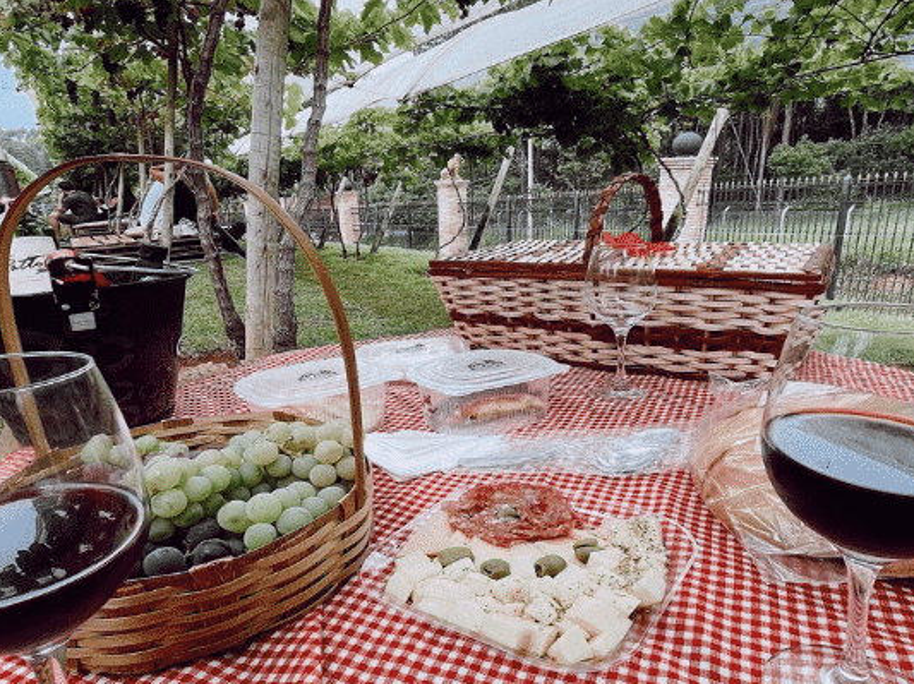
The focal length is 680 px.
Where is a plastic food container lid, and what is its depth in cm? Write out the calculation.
Pixel: (484, 371)
Edge pixels: (408, 376), (566, 366)
Span in the image = √((566 - 408)² + (376 - 366)²) = 158 px
True span ≈ 17.3 cm
Distance from the camera = focal length × true span / span in the image = 680 × 17.3 / 158 = 74.5 cm
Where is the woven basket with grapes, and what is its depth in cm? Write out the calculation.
Pixel: (225, 504)
Edge pixels: (204, 165), (235, 643)
Span in the image = √((235 - 204)² + (643 - 165)²) = 479 px
True span ≈ 31.8 cm
Distance from the camera = focal length × true span / span in the image = 680 × 31.8 / 479 = 45.1 cm
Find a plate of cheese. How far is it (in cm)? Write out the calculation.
Pixel: (537, 575)
Edge pixels: (366, 564), (678, 585)
Span in the image = √((678 - 366)² + (585 - 564)²) = 313 px
True span ≈ 21.0 cm
Distance from the camera = focal length × true span / span in the image = 680 × 21.0 / 313 = 45.6 cm
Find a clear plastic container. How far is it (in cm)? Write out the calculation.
Pixel: (486, 390)
Edge pixels: (422, 396), (566, 371)
Span in the image = √((566 - 422)² + (396 - 371)²) = 146 px
True span ≈ 15.9 cm
Distance from the camera = focal length × true span / span in the image = 680 × 15.9 / 146 = 74.1 cm
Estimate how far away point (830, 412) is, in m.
0.382
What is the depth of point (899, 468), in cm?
34.9
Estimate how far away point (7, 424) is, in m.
0.333
